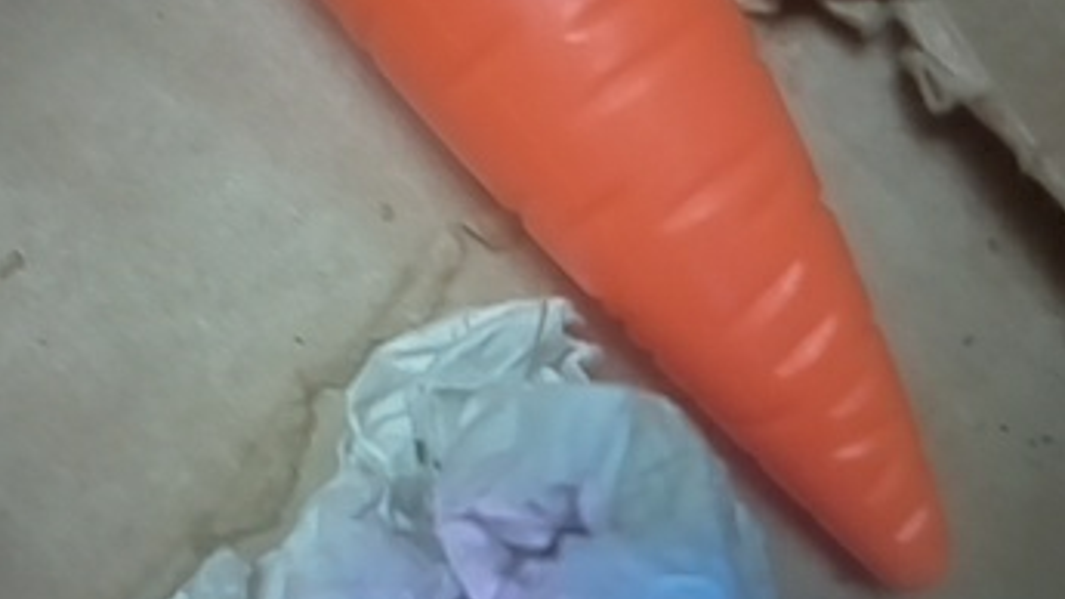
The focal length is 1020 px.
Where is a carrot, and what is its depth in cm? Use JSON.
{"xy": [572, 84], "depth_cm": 7.0}
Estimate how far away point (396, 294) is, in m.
0.088
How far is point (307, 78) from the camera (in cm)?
9.0
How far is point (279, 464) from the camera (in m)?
0.085
